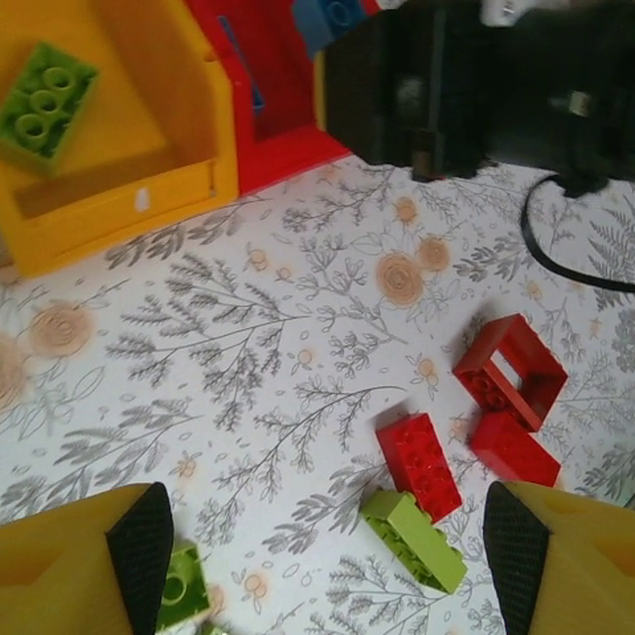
Tapping the green brick located at (413, 540) on its left edge sends it which way, away from the centre or toward the centre of the image?
A. away from the centre B. toward the centre
A

Would nudging the camera leftward bring the red brick located at (420, 463) closer to the middle of the view?
A. no B. yes
A

